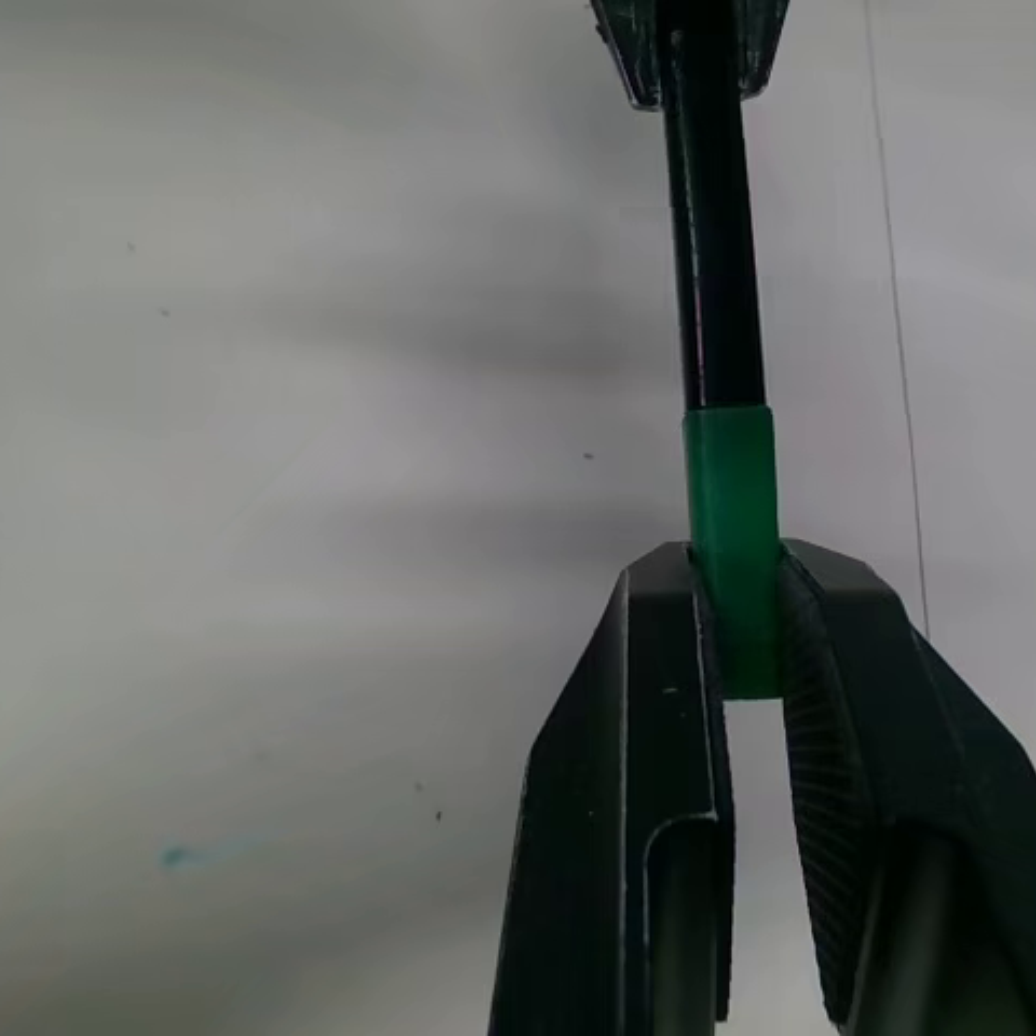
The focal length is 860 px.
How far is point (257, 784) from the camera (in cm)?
16.6
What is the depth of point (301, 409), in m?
0.18
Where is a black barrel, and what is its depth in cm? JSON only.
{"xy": [711, 240], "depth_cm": 9.9}
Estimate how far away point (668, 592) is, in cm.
7.9
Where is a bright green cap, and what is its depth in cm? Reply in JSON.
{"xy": [730, 508], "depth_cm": 9.3}
